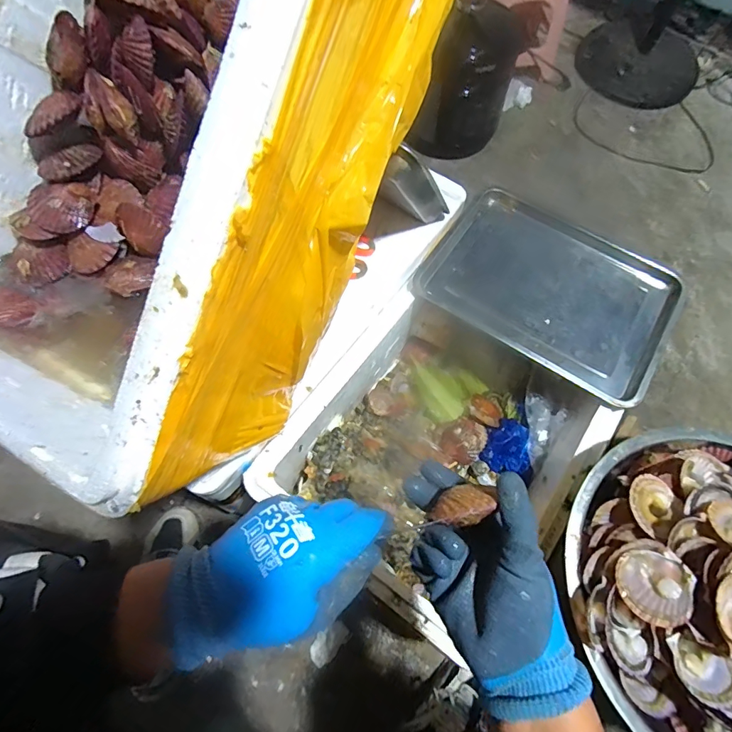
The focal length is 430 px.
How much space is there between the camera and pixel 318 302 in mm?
465

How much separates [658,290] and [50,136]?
2.914ft

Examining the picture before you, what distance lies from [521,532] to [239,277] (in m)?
0.27

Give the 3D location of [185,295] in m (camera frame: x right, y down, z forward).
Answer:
(-0.130, -0.051, 0.311)

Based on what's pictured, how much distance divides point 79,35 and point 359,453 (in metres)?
0.63

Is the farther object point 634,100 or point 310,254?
point 634,100

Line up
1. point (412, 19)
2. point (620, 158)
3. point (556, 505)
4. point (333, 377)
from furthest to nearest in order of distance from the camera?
point (620, 158) > point (333, 377) > point (556, 505) > point (412, 19)

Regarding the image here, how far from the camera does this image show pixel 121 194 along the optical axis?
1.727 ft

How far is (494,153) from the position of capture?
1237mm

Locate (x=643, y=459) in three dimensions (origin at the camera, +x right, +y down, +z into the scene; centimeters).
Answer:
(36.1, 12.2, 56.2)

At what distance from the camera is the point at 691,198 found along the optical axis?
1204 mm

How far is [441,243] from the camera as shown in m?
0.77

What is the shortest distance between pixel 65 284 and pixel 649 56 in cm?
174.3

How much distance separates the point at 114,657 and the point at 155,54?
21.77 inches

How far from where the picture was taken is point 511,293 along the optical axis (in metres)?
0.74

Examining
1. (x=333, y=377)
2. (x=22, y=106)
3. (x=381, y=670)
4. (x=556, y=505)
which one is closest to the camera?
(x=22, y=106)

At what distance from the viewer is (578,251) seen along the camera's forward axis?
29.98 inches

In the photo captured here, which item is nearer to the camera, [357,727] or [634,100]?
[357,727]

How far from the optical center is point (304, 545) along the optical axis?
0.28 m

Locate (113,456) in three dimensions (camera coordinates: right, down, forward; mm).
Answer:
(-197, 71, 337)

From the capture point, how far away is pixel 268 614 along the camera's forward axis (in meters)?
0.28

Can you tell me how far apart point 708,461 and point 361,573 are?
0.49 metres

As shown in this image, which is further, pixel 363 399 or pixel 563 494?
pixel 363 399
